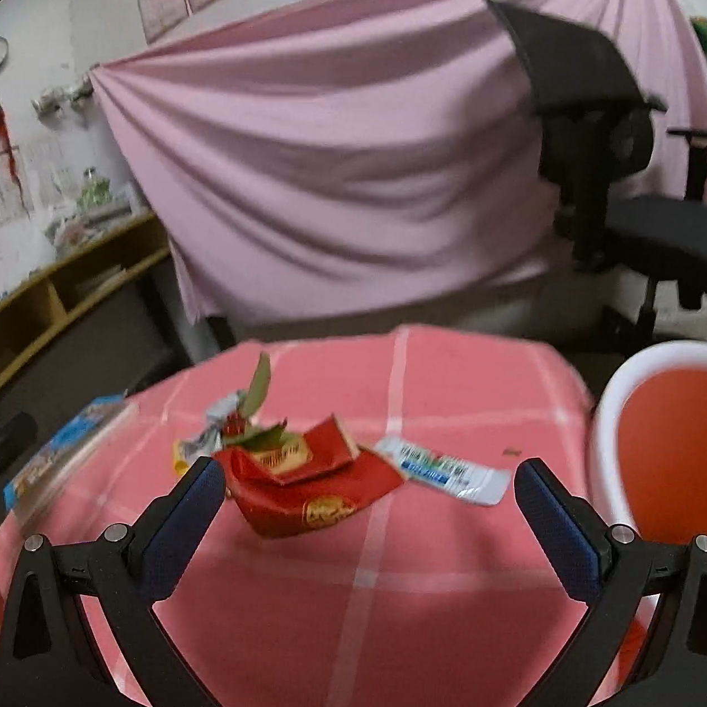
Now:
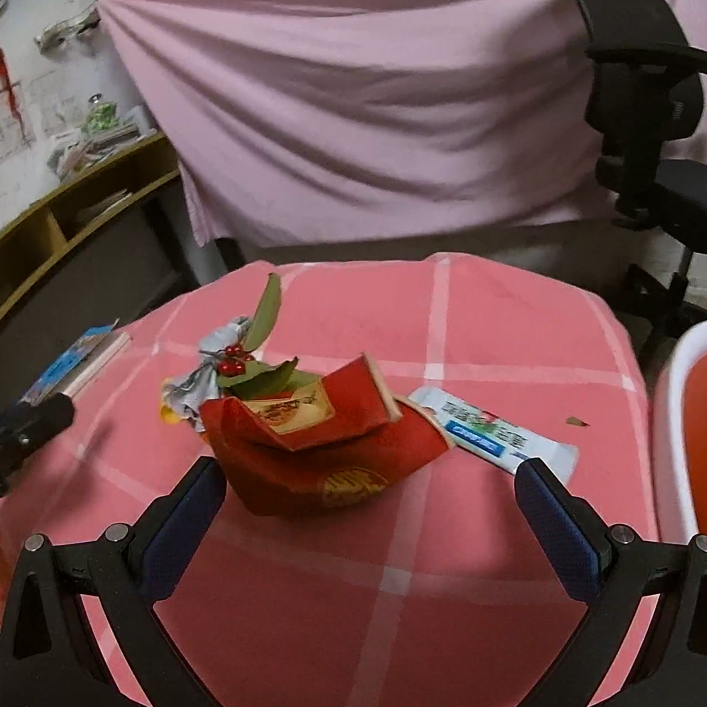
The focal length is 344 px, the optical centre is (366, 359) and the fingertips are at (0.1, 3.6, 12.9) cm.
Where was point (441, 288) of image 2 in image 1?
[400, 356]
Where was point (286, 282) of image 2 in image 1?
[274, 360]
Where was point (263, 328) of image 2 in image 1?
[257, 398]
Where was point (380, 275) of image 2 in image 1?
[351, 349]
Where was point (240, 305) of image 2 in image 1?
[237, 380]
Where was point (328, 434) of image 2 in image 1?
[309, 471]
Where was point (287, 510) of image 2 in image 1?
[277, 529]
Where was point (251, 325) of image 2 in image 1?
[247, 396]
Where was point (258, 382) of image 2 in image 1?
[256, 440]
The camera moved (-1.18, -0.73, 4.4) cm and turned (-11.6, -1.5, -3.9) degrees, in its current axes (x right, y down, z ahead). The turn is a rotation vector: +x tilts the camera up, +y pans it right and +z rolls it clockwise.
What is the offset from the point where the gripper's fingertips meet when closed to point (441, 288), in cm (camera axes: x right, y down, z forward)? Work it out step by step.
Match in image 1: (400, 356)
Lens distortion: too large to triangulate
Estimated depth ≈ 20.0 cm
Right of the camera ≈ 4.5 cm
Down from the camera ≈ -4.2 cm
Offset = (right, down, depth) - fingertips = (4.5, -4.2, 20.0) - (0.1, 3.6, 12.9) = (4.4, -7.8, 7.1) cm
Between the fingers? no
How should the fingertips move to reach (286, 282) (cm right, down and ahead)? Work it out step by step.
Match in image 1: (274, 360)
Lens distortion: small
Corrected for the turn = (274, 360) rotated by (11.6, 1.5, 3.9) degrees = (284, 284)
Shift in x = 284 - 286 = -2 px, too small to triangulate
Estimated depth ≈ 23.3 cm
Right of the camera ≈ -5.7 cm
Down from the camera ≈ -5.4 cm
Offset = (right, down, depth) - fingertips = (-5.7, -5.4, 23.3) - (0.1, 3.6, 12.9) = (-5.8, -9.0, 10.4) cm
Between the fingers? no
